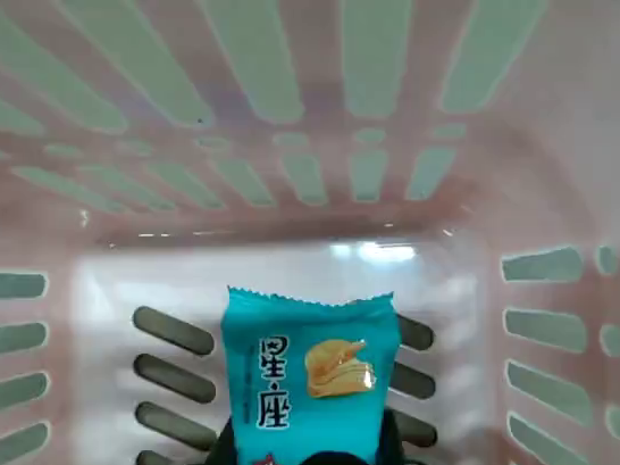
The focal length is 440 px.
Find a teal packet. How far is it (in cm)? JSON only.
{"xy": [309, 364], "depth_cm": 13.0}
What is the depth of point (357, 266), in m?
0.164
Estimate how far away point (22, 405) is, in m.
0.140
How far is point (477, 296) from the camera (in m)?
0.157
